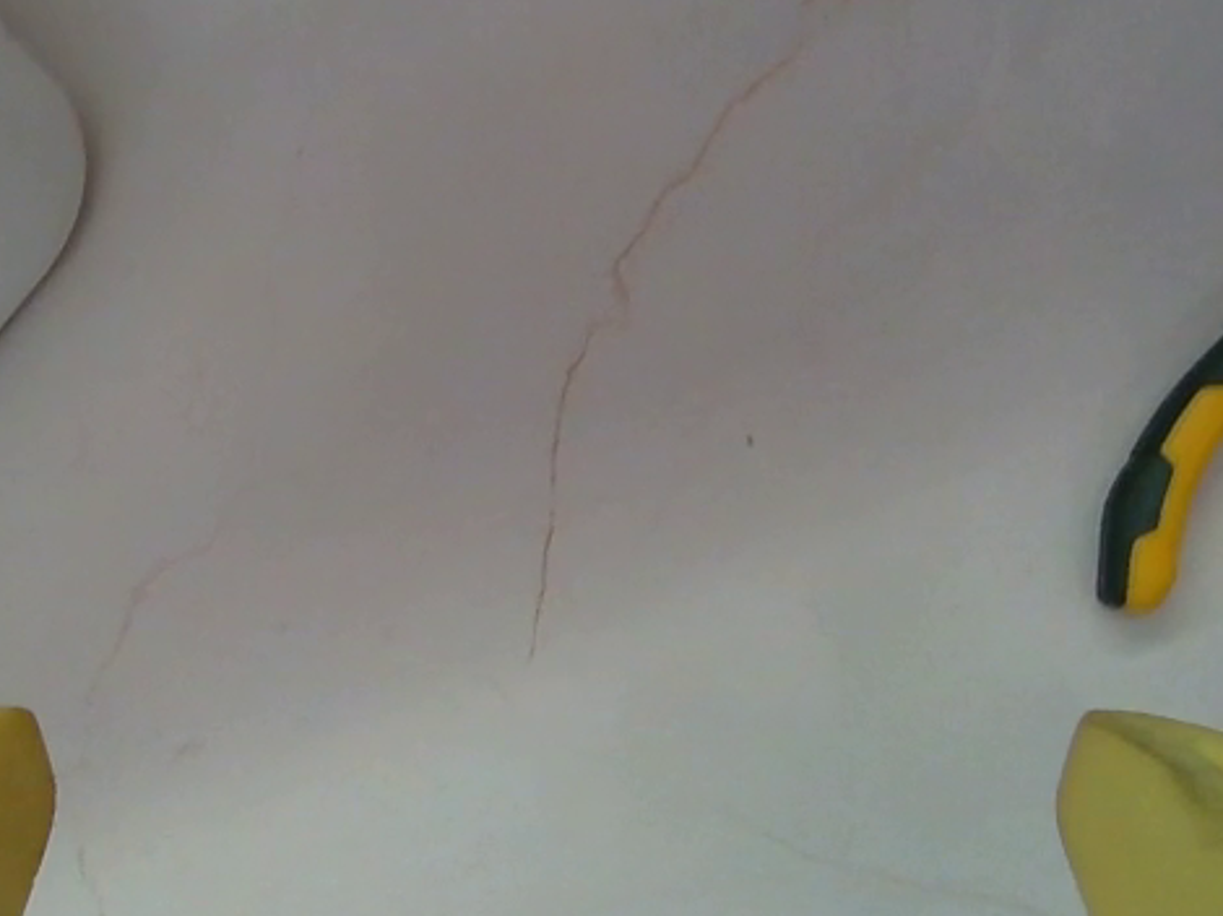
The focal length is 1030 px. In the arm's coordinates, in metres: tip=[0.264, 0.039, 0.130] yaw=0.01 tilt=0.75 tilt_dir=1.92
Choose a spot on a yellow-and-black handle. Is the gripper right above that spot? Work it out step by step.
Yellow-and-black handle: at (1151, 498)
Where the gripper would land: (730, 697)
Error right in the image ~ 0.075 m
Error up in the image ~ 0.035 m
Image right, in the arm's axes = (cos(yaw), sin(yaw)) = (cos(0.01), sin(0.01)) = (1.000, 0.010)
Image up, in the arm's axes = (-sin(yaw), cos(yaw)) = (-0.010, 1.000)
Move = error right * image right + error up * image up = 0.075 * (1.000, 0.010) + 0.035 * (-0.010, 1.000) = (0.075, 0.036) m
Goal = tip + move = (0.264, 0.039) + (0.075, 0.036) = (0.339, 0.075) m
Distance to move = sqrt(0.075**2 + 0.036**2) = 0.083 m
Lined up (within 0.02 m)? 0.083 >= 0.02, so no
